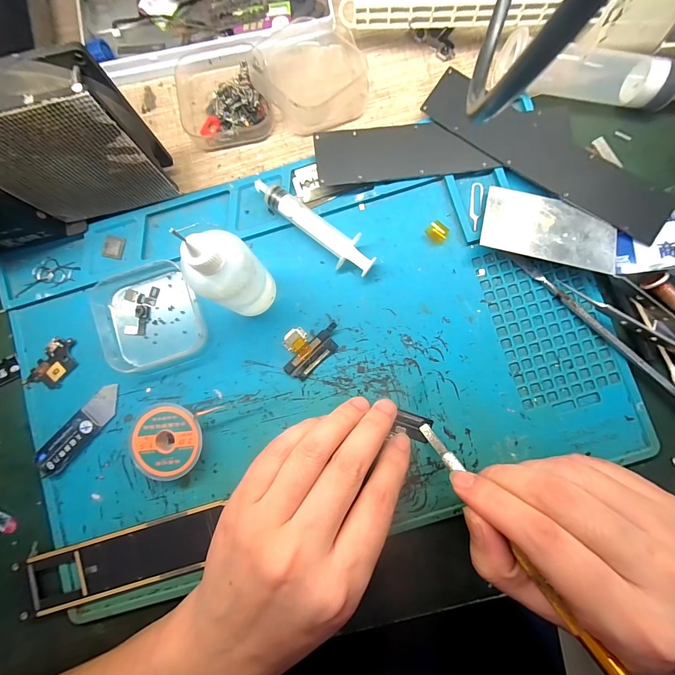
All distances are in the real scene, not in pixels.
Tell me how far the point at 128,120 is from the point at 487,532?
0.276 meters

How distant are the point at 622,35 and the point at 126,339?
0.365 meters

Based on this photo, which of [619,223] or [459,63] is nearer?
[619,223]

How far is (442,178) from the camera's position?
214mm

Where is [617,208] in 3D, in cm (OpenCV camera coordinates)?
(17.4, -8.0, 20.1)

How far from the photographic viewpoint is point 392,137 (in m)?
0.213

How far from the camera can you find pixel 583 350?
205 mm

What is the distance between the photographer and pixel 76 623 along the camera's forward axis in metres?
0.203

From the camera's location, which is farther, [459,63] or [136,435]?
[459,63]

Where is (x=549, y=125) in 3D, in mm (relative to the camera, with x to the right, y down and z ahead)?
(137, -136, 208)

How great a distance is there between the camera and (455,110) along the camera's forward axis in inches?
8.30

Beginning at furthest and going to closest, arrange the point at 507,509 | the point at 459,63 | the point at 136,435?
1. the point at 459,63
2. the point at 136,435
3. the point at 507,509

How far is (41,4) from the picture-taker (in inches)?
9.18

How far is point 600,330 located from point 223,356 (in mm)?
241

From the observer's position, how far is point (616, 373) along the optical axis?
0.664 ft

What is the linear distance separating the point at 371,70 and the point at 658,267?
0.227m

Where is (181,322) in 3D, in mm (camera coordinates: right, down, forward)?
(-104, -10, 216)

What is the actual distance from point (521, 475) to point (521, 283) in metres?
0.118

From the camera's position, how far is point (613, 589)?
127 millimetres

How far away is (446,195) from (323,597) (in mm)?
233

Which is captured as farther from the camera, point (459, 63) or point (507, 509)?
point (459, 63)

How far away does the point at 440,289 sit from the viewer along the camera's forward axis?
212 mm

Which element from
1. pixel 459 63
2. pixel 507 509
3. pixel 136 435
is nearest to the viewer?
pixel 507 509
